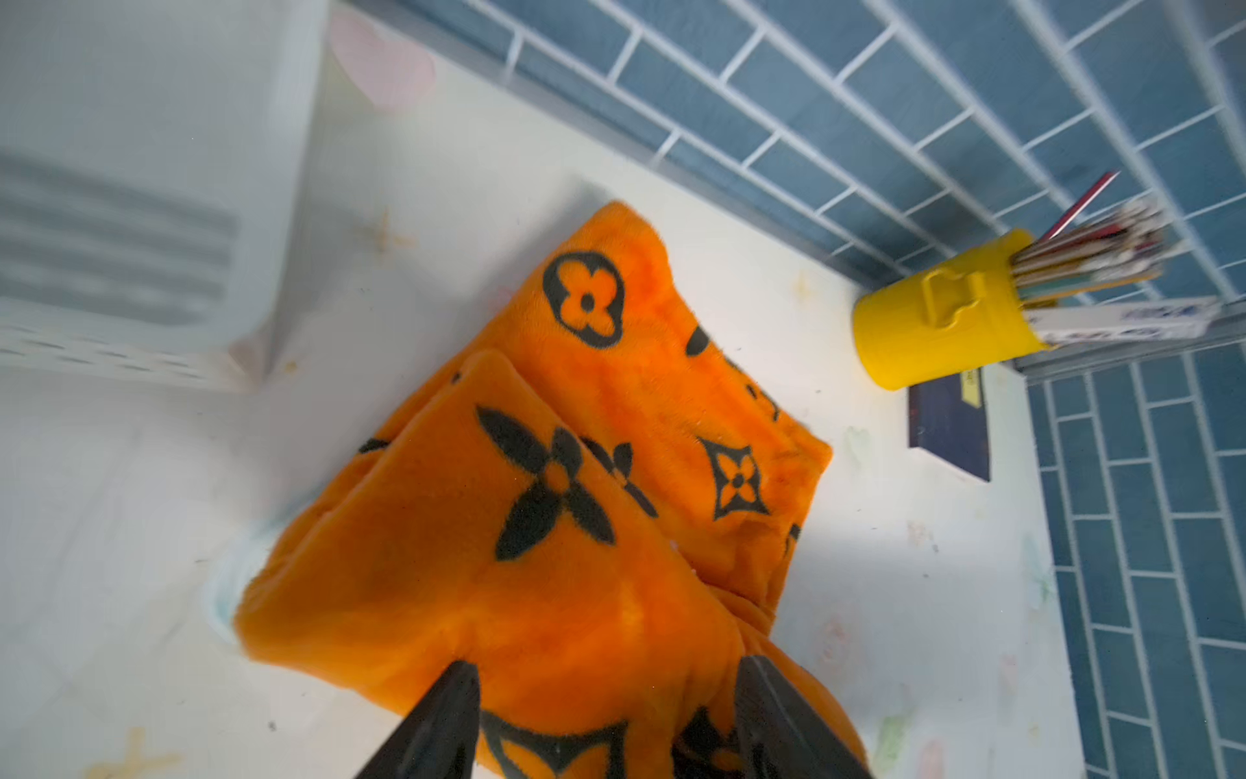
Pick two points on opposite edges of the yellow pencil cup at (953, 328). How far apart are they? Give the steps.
True size: about 8.4 cm
Edges: (937, 265), (965, 370)
Size in the image = sqrt((965 - 937)^2 + (370 - 265)^2) = 109 px
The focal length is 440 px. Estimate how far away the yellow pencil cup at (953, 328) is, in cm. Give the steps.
Distance = focal length * true size / size in the image = 440 * 8.4 / 109 = 33.9 cm
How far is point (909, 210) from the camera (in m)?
0.388
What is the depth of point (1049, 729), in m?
0.468
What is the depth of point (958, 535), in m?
0.439
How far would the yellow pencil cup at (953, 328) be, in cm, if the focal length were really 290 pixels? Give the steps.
Distance = focal length * true size / size in the image = 290 * 8.4 / 109 = 22.3 cm
